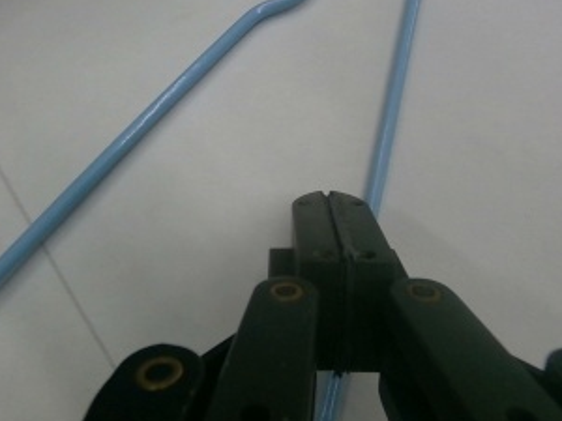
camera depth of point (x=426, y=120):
12 centimetres
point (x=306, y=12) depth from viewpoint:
13 centimetres
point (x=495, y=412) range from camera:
4 centimetres
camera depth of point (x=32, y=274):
11 centimetres
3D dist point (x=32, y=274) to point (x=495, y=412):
12 centimetres
